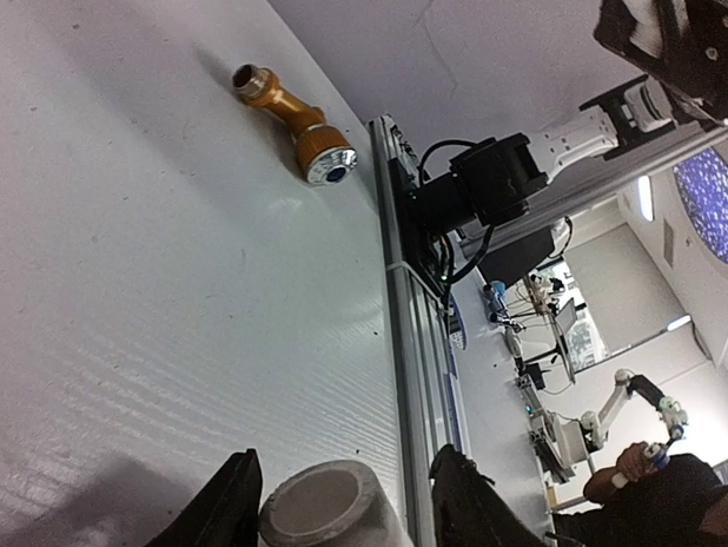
* **direct distance the spot at (31, 267)–the stubby white fitting at pixel (326, 508):** 10 centimetres.
* **the spot at (441, 274)–the spot at (669, 117) distance:** 32 centimetres.
* **depth reading for the spot at (669, 117):** 33 centimetres.
* **closer: the spot at (31, 267) or the spot at (490, 12):** The spot at (31, 267).
* **the spot at (247, 361)/the stubby white fitting at pixel (326, 508) closer to camera:** The stubby white fitting at pixel (326, 508).
* **nearer of the spot at (61, 199) and the spot at (441, 274):** The spot at (61, 199).
* **the spot at (216, 432) camera distance:** 13 centimetres.
